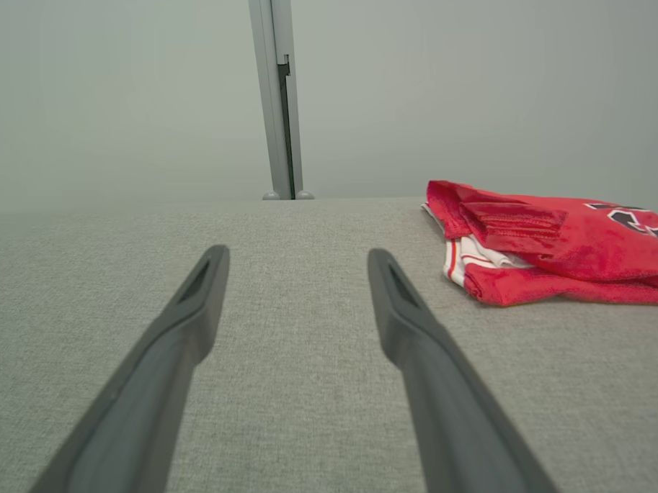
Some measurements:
the post at x=278, y=90 depth value: 623 millimeters
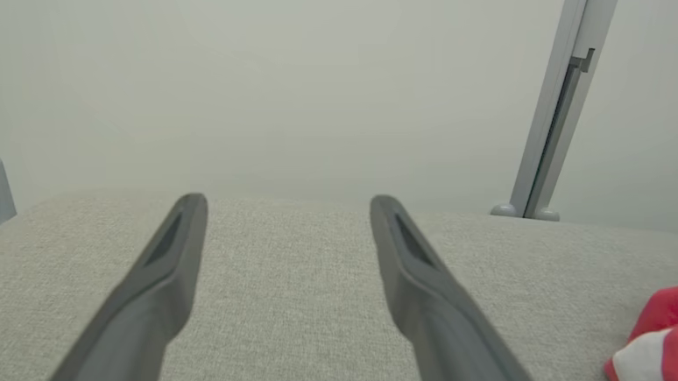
the spot at pixel x=102, y=378 depth value: 59 millimeters
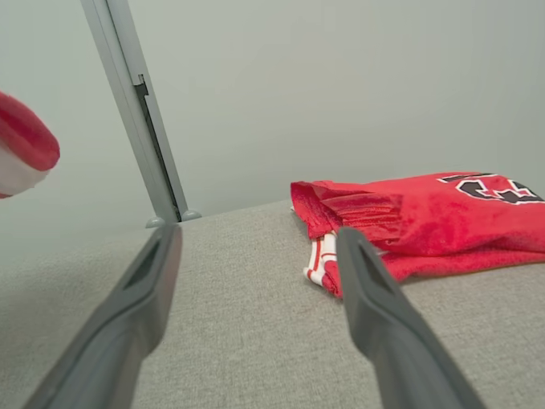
the jersey at x=442, y=224 depth value: 301 millimeters
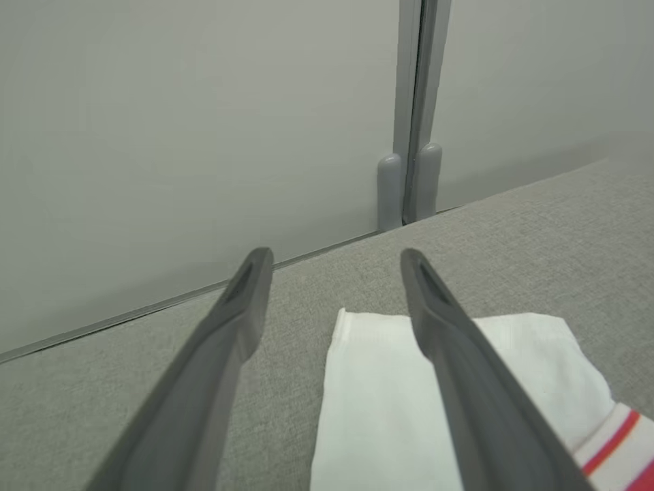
the white sleeve at x=381, y=409 depth value: 152 millimeters
